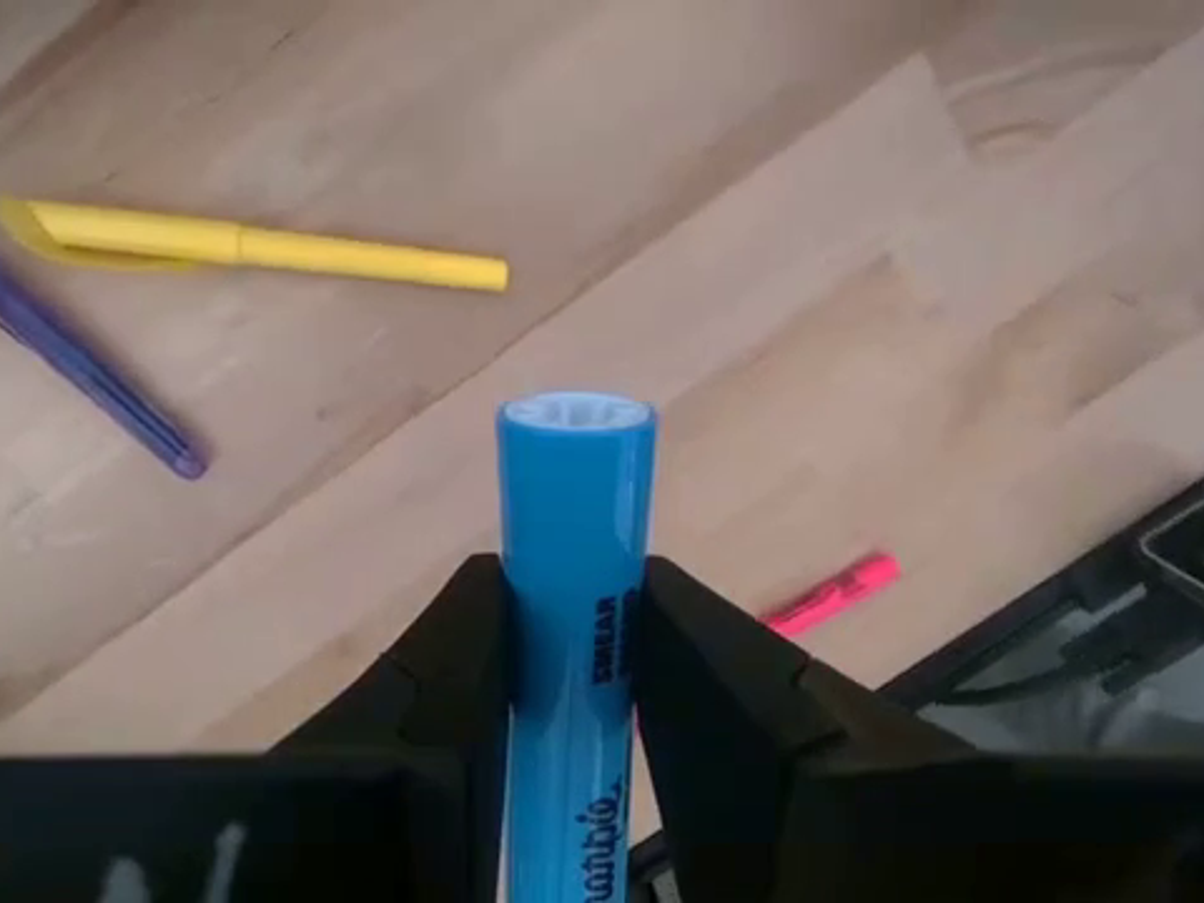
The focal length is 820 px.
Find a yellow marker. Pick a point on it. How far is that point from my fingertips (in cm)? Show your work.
Where the fingertips would meet: at (575, 601), depth ≈ 11.0 cm
Yellow marker: at (89, 237), depth ≈ 21.9 cm
Forward = object depth - fingertip depth = 21.9 - 11.0 = 10.9 cm
Right of the fingertips ≈ -12.2 cm
Down from the fingertips ≈ -7.9 cm
Straight-line distance = √(forward² + right² + down²) = √(10.9² + (-12.2)² + (-7.9)²) = 18.2 cm
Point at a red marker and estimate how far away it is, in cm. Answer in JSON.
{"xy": [871, 575], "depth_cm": 29.2}
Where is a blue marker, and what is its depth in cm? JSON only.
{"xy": [575, 435], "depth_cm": 8.5}
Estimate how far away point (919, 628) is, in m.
0.31
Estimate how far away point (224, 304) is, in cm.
23.5
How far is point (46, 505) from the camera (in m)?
0.25
